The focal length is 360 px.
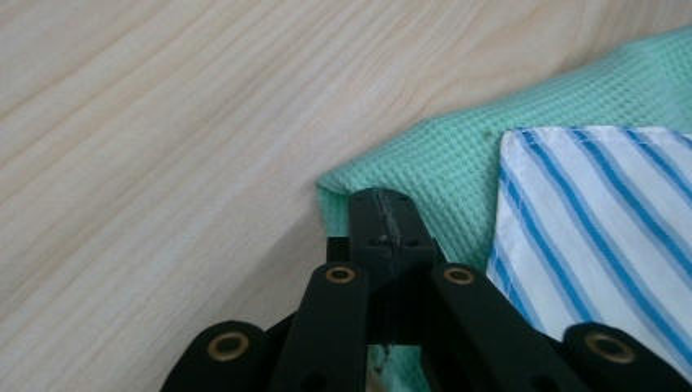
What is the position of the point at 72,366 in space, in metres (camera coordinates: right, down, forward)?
(-0.078, 0.049, 0.101)

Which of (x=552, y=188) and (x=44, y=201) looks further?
(x=44, y=201)

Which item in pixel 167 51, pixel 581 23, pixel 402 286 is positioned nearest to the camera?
pixel 402 286

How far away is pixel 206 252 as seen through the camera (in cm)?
11.3

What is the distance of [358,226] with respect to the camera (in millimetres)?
83

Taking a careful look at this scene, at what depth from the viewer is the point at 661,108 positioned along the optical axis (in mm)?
129

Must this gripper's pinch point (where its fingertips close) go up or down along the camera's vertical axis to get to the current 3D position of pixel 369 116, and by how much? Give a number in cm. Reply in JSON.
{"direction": "up", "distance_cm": 3.7}

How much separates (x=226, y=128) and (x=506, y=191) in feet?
0.309

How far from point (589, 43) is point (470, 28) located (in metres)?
0.053

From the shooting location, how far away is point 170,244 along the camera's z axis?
11.3 centimetres

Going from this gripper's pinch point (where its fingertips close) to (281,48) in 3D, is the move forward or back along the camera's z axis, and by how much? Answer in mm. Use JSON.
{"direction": "forward", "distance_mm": 24}

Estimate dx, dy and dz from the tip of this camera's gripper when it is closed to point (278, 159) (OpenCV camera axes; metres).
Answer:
(-0.033, -0.020, 0.011)

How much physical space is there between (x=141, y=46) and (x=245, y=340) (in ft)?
0.414

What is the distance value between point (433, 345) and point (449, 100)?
0.098m

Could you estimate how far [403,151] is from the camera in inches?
3.89

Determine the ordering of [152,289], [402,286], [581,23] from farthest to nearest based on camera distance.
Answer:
[581,23]
[152,289]
[402,286]

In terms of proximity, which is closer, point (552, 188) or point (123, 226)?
point (552, 188)

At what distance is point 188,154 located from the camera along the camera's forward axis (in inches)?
4.80

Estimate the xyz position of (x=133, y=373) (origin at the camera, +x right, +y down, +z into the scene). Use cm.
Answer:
(-6.2, 5.1, 10.2)

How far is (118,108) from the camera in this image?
12.5 centimetres

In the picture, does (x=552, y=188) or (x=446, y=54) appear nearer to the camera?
(x=552, y=188)

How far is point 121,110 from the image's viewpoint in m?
0.125

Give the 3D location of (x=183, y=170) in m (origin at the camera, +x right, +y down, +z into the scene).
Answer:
(-0.055, -0.009, 0.120)

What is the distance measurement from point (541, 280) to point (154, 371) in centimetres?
11.0

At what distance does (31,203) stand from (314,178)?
0.091 meters

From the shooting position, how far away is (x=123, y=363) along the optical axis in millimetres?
102

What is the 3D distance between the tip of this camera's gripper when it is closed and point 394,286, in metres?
0.039
